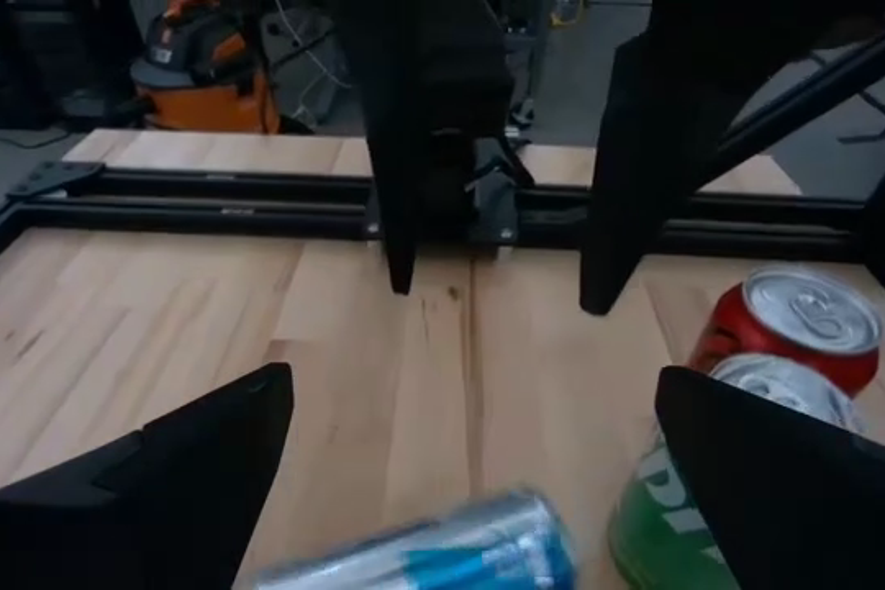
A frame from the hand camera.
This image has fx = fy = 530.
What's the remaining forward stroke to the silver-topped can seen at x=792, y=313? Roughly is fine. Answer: It's 11 centimetres.
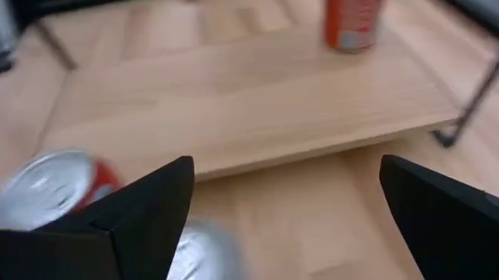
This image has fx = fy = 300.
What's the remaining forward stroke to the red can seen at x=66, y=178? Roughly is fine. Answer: It's 6 centimetres.
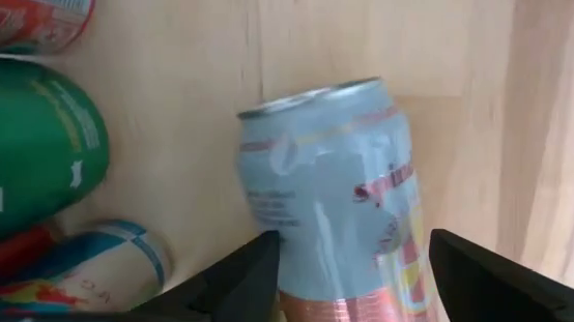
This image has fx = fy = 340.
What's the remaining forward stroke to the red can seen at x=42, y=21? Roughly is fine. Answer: It's 4 centimetres.
